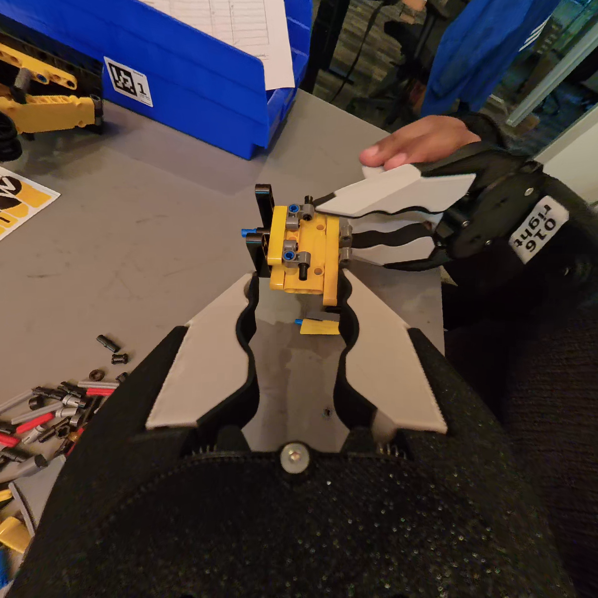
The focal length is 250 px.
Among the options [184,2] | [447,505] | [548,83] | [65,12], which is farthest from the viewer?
[548,83]

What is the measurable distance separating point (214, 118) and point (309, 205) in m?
0.207

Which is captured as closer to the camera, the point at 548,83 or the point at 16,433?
the point at 16,433

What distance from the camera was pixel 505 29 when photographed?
3.693 feet

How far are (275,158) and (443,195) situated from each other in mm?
231

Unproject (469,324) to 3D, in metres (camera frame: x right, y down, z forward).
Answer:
(0.202, 0.030, 0.296)

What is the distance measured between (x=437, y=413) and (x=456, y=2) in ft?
8.877

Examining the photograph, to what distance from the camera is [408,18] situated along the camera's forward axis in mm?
1120

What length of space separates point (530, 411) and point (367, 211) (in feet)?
0.653

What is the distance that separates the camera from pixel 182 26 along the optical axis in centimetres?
20.2

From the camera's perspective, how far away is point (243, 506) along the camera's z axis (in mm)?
45

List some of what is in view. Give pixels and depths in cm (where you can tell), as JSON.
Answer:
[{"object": "yellow brick assembly", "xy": [302, 250]}, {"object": "paper sheet", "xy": [246, 29], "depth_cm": 30.0}, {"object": "grey table", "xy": [129, 226], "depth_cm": 22.4}, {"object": "blue pin", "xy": [299, 322], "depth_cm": 22.5}, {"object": "sticker sheet", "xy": [19, 200], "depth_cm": 20.5}, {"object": "blue bin", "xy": [181, 74], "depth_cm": 23.6}]

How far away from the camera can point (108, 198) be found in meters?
0.230

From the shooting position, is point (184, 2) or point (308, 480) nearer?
point (308, 480)

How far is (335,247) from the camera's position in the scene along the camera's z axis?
0.500 feet

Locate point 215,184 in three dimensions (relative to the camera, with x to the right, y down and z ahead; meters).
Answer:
(-0.091, -0.124, 0.273)

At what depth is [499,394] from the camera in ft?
0.724

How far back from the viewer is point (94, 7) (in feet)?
0.680
